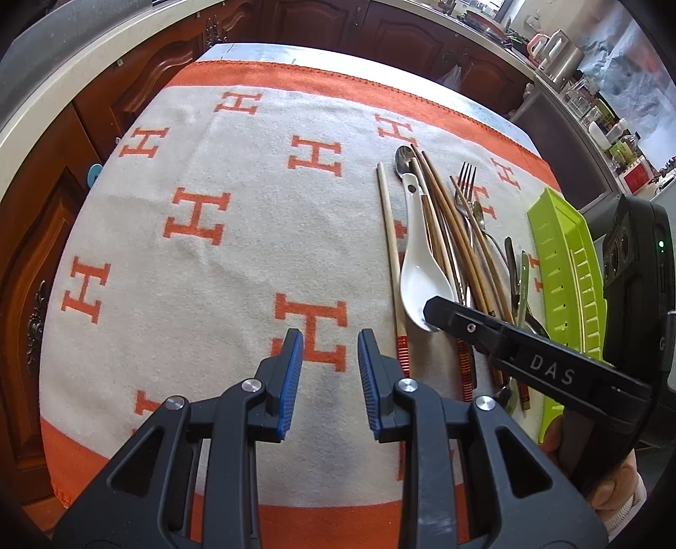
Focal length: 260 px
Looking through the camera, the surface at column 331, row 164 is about 0.21 m away.
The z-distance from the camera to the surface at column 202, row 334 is 0.14 m.
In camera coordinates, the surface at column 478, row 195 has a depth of 0.25 m.
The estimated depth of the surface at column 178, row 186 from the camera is 0.17 m.
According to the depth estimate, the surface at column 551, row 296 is 0.20 m from the camera.
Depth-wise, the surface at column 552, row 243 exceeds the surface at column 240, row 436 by 0.16 m.
